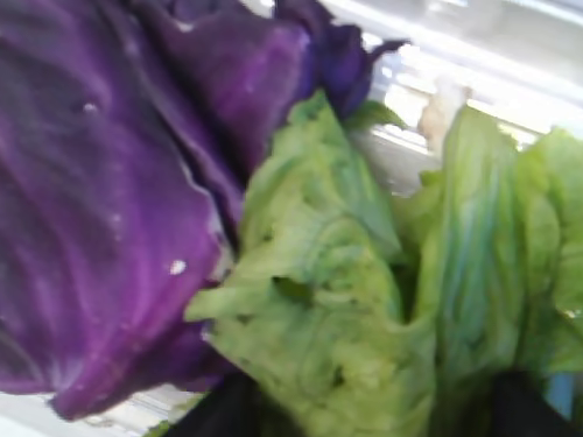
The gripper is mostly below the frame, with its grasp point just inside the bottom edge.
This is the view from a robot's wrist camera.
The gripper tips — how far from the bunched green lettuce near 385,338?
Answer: approx 31mm
